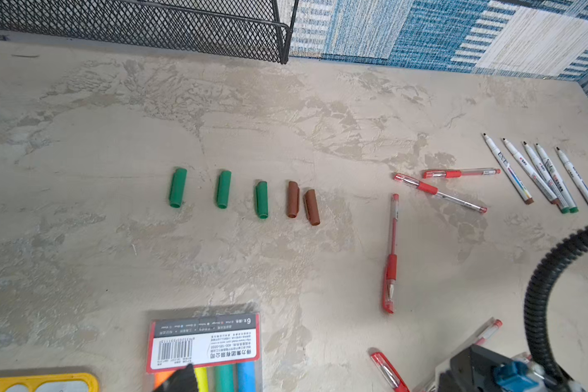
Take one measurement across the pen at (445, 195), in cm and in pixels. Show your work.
Physical span ≈ 14.8 cm
Edge pixels: (394, 175), (485, 212)
Apparent span = √((485 - 394)² + (212 - 175)²) = 98 px
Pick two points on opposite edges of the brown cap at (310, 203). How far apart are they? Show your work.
Physical span ≈ 4.3 cm
Edge pixels: (308, 190), (315, 225)
Apparent span = √((315 - 308)² + (225 - 190)²) = 36 px
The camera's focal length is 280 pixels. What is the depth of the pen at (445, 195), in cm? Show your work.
Depth = focal length · physical span / apparent span = 280 · 14.8 / 98 = 42.3 cm
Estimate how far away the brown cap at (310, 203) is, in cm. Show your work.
Depth = focal length · physical span / apparent span = 280 · 4.3 / 36 = 33.4 cm
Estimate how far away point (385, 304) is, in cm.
31.2
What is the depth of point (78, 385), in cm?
21.6
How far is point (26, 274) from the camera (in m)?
0.244
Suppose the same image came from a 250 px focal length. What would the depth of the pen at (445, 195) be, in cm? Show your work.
Depth = focal length · physical span / apparent span = 250 · 14.8 / 98 = 37.8 cm
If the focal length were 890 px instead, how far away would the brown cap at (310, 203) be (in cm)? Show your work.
Depth = focal length · physical span / apparent span = 890 · 4.3 / 36 = 106.3 cm
